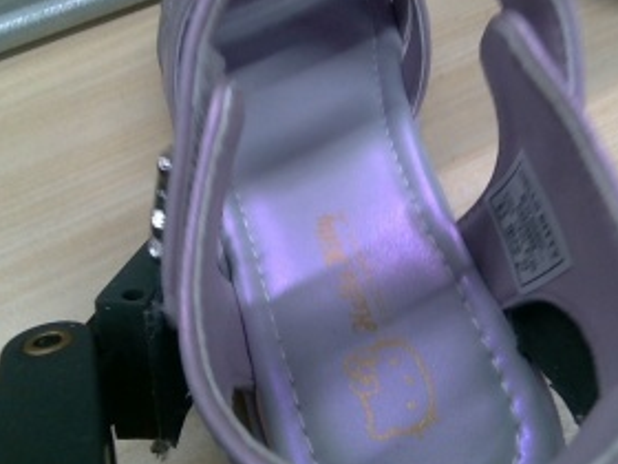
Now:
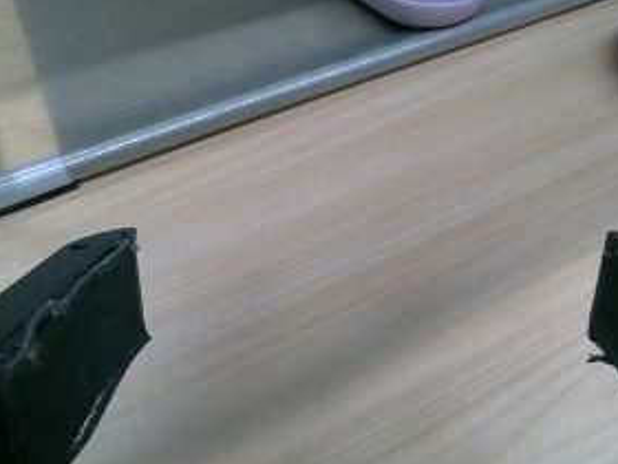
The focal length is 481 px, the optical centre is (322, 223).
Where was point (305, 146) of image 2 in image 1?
[142, 53]
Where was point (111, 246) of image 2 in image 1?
on the gripper
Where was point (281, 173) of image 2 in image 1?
[105, 84]
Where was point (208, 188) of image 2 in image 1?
[16, 106]
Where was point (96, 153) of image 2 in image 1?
out of view
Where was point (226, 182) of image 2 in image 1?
[39, 98]
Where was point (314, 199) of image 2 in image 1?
[138, 113]
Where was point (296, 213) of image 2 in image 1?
[113, 129]
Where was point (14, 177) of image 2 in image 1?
out of view
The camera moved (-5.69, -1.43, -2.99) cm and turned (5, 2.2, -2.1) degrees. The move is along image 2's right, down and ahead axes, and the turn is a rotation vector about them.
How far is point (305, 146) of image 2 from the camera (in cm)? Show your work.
In image 1: (142, 53)
Lens distortion: small
Corrected for the turn = (142, 53) rotated by (-5, -2.2, 2.1) degrees = (131, 90)
Disparity in x = 131 − 305 = -174 px
Pixels from centre = 131 − 322 = -191 px
Depth = (focal length × move right − pixels from centre × move ahead) / disparity = (481 × (-5.69) − (-191) × (-2.99)) / (-174) = (-2736.89 − 571.09) / (-174) = -3307.98 / (-174) = 19.0 cm
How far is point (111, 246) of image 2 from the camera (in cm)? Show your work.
In image 1: it moves with the camera, so can't triangulate
Depth ≈ 8.4 cm
